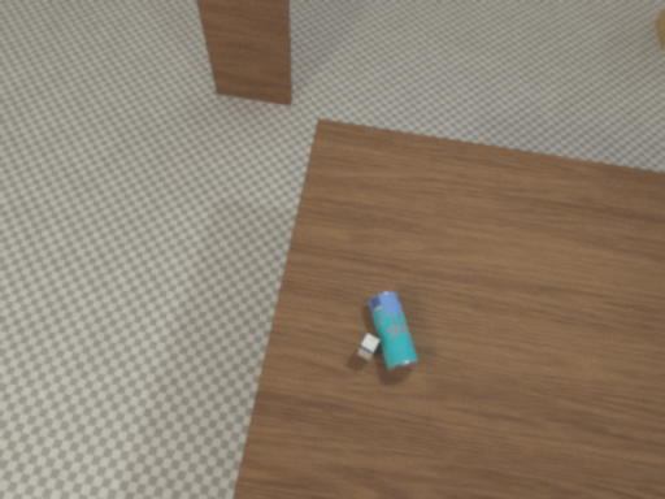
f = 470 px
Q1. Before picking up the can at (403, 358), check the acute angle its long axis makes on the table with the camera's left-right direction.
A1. roughly 77 deg

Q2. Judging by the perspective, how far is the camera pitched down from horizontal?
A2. roughly 63 deg

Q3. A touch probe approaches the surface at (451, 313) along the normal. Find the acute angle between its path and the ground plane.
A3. roughly 90 deg

